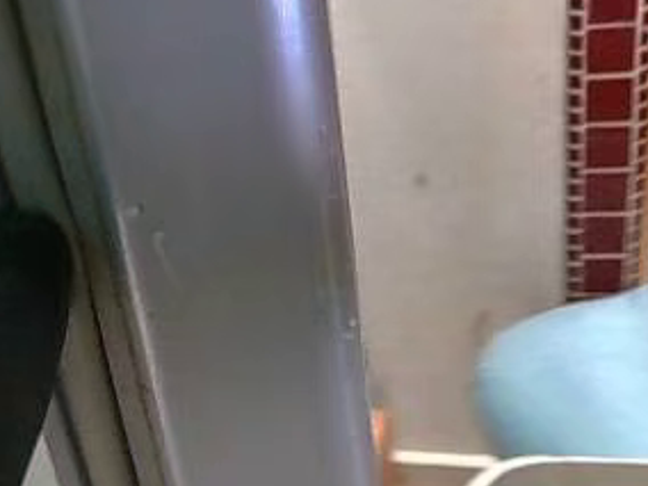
Is the spot at pixel column 69, row 154 or is the spot at pixel column 592, row 90 the farther one from the camera? Reply in plain English.
The spot at pixel column 592, row 90 is further.

What's the camera's distance to the spot at pixel column 220, row 238? Answer in metres. Reply in plain English.
About 0.098 meters from the camera.

How far off is the spot at pixel column 446, row 318 from the spot at pixel column 236, row 480? Answer in metres. Reply in plain English.
My estimate is 0.922 meters.

Which lies at a shorter distance from the camera: the spot at pixel column 446, row 318 or the spot at pixel column 236, row 480? Reply in plain English.
It looks like the spot at pixel column 236, row 480 is nearer.

how far away is the spot at pixel column 329, row 375 from the camera in this shot
Answer in metres. Reply in plain English.
Its depth is about 0.110 meters.

Along the viewing direction, how far away is the spot at pixel column 65, row 147? Answer in metres. Reply in plain English.
That's 0.092 meters.

